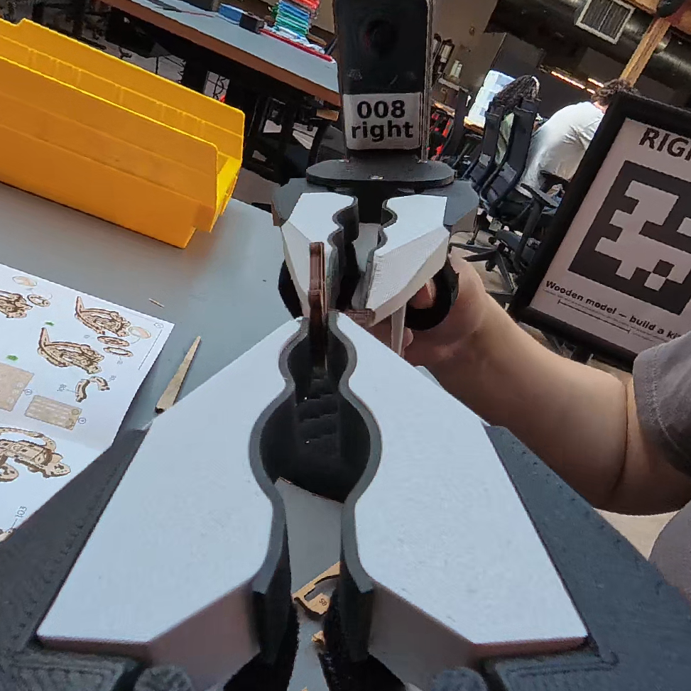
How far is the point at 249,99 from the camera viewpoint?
2.59m

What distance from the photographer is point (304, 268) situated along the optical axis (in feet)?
0.66

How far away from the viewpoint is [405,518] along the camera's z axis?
7.9cm

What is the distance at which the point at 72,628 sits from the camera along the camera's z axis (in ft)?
0.21

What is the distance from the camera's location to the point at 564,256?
0.80 metres

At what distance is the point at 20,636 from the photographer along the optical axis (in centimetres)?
6.2

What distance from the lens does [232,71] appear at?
1633mm

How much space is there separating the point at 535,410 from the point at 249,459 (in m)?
0.35

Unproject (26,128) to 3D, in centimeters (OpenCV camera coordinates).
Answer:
(-26.1, -17.5, 46.7)

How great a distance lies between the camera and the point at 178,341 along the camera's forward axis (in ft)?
1.30

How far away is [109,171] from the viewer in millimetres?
487

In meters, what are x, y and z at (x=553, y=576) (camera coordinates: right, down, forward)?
(0.026, 0.029, 0.071)

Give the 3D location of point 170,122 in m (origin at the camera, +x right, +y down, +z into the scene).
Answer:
(-0.199, -0.249, 0.652)
